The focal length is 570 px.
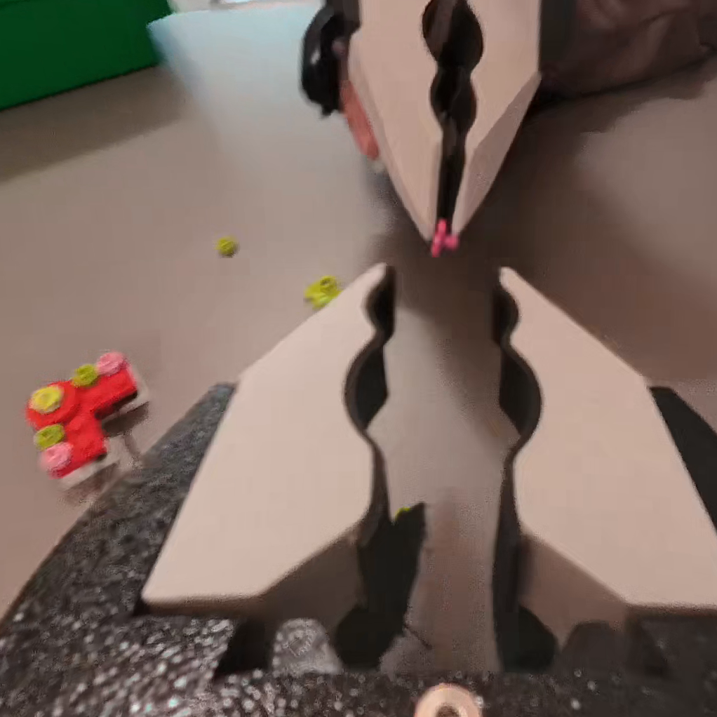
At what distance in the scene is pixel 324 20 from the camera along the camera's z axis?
0.601ft

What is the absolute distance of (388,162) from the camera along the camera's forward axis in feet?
0.536

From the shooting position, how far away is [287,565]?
7.0 cm

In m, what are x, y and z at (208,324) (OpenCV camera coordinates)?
(-0.055, -0.015, 0.231)

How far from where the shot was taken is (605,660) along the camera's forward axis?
0.056m

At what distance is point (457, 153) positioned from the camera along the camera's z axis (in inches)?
6.17

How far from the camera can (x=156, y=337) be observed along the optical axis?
0.231m

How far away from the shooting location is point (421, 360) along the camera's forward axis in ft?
0.669

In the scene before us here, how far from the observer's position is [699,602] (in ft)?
0.195

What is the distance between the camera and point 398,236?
0.244 m
